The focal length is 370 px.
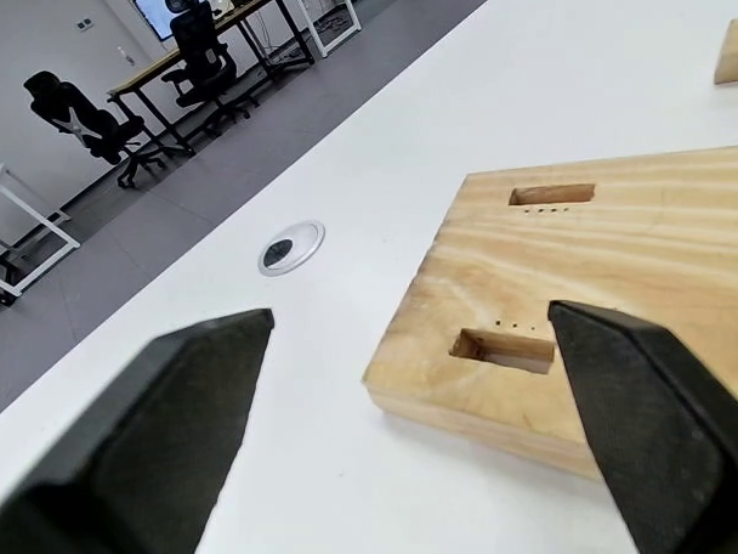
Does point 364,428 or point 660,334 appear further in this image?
point 364,428

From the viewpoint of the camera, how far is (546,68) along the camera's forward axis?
1.195ft

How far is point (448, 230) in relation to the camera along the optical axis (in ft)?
0.683

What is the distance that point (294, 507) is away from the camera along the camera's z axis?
166 mm

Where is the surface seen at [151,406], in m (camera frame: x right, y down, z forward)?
(-0.032, 0.019, 0.055)

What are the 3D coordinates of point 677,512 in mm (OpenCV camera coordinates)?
(47, 36, 51)

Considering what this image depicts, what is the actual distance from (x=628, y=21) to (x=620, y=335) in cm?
44.4

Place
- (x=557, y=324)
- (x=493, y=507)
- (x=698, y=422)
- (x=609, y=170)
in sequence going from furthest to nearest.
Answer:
(x=609, y=170)
(x=493, y=507)
(x=557, y=324)
(x=698, y=422)

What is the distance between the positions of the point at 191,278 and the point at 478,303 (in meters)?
0.293

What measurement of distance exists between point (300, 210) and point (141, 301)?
17.9 centimetres

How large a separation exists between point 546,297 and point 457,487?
8.6 cm

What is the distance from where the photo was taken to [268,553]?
0.513 feet

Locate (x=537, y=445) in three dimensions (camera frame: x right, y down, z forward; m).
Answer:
(0.060, 0.060, 0.124)

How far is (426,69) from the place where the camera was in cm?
47.5

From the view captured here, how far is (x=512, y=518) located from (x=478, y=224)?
0.138 m

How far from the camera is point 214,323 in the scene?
0.076m

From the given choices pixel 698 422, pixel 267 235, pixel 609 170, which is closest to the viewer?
pixel 698 422

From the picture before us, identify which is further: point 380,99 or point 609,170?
point 380,99

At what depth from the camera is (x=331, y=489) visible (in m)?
0.163

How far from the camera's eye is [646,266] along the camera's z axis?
140 millimetres

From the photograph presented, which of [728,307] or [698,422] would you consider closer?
[698,422]

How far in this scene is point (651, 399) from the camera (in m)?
0.057

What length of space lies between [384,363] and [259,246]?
227 millimetres
